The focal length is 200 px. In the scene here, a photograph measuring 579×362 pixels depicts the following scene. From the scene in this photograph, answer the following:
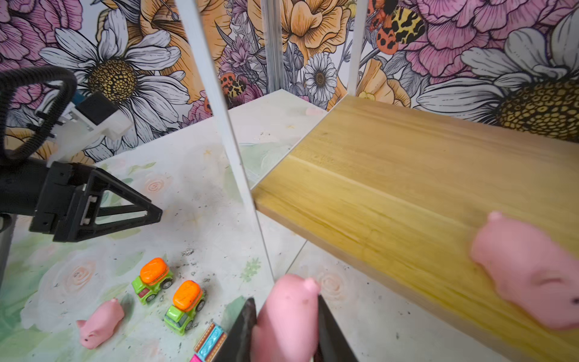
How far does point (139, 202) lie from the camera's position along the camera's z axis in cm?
23.2

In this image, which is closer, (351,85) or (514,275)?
(514,275)

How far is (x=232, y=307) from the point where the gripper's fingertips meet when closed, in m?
0.200

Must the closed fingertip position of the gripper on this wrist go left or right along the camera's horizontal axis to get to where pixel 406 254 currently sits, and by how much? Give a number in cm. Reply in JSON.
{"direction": "right", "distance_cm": 7.4}

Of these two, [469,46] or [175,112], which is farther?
[175,112]

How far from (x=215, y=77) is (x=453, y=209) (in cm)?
16.8

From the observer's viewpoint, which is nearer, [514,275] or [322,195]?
[514,275]

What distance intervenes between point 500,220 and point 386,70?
417mm

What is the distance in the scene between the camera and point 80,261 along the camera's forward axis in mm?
320

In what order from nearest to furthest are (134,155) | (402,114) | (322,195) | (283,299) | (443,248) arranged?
(283,299) < (443,248) < (322,195) < (402,114) < (134,155)

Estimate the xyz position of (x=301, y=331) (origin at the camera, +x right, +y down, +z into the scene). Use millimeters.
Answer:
(7, 49, 76)

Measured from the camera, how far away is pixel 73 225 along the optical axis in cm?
18.9

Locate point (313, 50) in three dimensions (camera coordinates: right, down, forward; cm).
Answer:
(7.9, -36.2, 55.7)

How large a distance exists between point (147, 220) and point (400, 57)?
499 mm

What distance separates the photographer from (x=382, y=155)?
18.1 centimetres

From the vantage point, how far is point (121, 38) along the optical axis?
0.447 m

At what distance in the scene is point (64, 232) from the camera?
0.189 metres

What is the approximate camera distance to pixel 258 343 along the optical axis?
0.076 m

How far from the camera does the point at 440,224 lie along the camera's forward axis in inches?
5.25

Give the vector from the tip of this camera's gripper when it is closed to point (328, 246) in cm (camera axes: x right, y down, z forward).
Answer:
(3.0, -1.7, 3.8)

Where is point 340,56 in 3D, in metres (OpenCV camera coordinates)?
(0.139, -0.309, 0.499)

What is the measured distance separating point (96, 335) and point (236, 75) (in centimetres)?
64.6

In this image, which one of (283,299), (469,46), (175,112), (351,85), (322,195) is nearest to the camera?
(283,299)

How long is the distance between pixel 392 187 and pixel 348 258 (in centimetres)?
6.7

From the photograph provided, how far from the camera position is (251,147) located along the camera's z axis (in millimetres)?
484

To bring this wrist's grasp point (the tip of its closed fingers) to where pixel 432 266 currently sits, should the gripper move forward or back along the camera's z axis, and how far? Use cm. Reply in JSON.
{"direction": "forward", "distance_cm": 2.2}

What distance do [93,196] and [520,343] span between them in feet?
1.055
